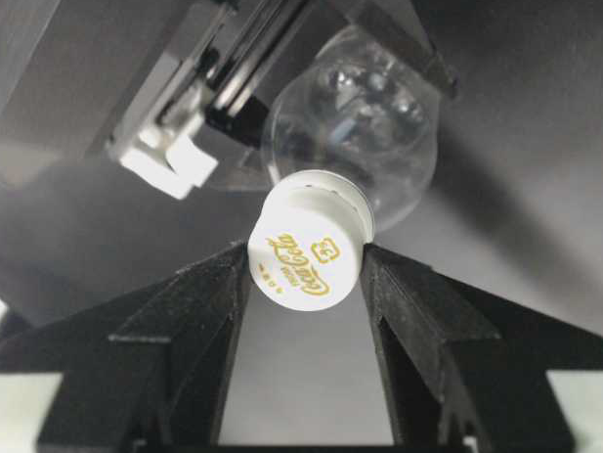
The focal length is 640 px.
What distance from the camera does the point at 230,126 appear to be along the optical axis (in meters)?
0.264

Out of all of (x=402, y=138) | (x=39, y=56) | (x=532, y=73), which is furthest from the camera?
(x=532, y=73)

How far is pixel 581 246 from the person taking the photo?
1.126 ft

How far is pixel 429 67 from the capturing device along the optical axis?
258 millimetres

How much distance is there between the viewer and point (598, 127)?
0.315 m

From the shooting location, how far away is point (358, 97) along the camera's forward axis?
0.230 m

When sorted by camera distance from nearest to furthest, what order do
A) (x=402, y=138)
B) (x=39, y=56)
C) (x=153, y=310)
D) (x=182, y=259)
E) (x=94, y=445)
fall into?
(x=94, y=445)
(x=153, y=310)
(x=39, y=56)
(x=402, y=138)
(x=182, y=259)

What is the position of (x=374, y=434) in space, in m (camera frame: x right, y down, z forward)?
(0.050, 0.142, 0.432)

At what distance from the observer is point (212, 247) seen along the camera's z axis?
39.1 cm

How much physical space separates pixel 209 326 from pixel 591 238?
0.283 metres

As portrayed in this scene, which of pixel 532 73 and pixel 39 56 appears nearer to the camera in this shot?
pixel 39 56

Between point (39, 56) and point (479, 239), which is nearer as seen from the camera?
point (39, 56)

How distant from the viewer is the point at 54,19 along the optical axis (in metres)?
0.151

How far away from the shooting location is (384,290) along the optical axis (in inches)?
5.29

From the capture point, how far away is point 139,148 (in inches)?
10.57

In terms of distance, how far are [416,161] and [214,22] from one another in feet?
0.292

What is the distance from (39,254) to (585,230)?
1.085 ft

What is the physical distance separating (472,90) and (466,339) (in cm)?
25.2

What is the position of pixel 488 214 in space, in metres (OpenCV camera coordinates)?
(0.102, -0.006, 0.347)

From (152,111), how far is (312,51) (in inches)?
3.25

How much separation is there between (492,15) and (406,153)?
0.117m

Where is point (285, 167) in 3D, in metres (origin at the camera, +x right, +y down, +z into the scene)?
(-0.005, -0.020, 0.222)

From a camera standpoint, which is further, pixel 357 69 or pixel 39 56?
pixel 357 69
